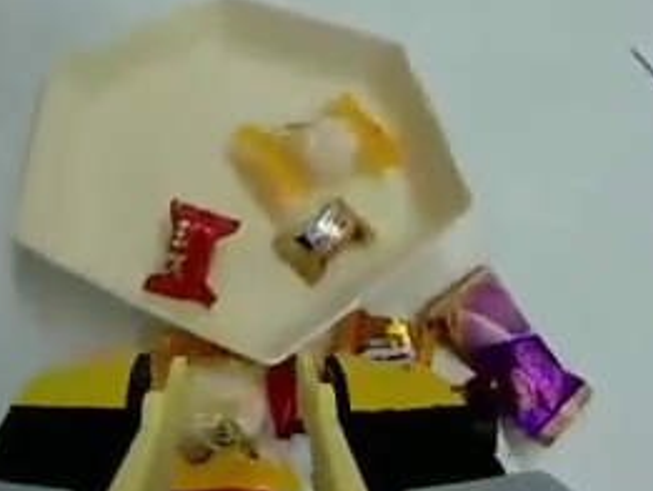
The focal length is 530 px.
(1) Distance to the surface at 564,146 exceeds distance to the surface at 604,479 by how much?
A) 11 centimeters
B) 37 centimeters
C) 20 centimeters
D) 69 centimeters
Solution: A
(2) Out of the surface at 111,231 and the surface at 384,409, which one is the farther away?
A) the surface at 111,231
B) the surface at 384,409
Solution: A
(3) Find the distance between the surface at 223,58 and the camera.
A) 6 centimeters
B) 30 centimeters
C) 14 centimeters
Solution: B
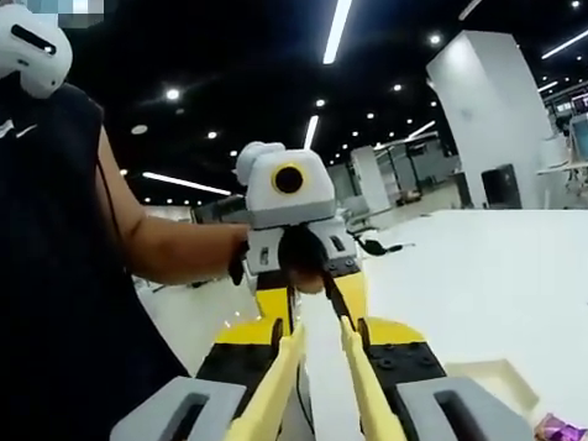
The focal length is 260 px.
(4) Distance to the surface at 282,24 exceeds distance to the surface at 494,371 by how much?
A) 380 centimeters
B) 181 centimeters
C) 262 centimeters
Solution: B
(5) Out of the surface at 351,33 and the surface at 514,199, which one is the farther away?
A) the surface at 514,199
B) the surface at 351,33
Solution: B
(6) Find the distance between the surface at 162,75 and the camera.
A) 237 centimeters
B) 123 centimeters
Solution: A
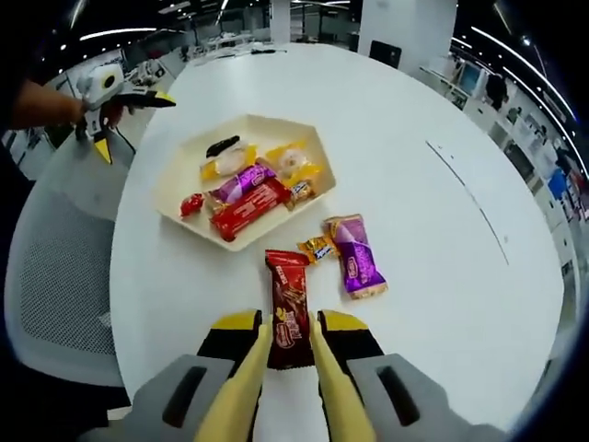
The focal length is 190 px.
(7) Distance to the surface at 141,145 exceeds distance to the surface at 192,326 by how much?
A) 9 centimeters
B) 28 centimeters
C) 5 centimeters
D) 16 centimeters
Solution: D
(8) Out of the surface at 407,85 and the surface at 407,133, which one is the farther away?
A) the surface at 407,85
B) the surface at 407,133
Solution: A
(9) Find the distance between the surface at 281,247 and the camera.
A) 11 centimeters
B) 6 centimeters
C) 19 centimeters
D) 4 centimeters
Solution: C
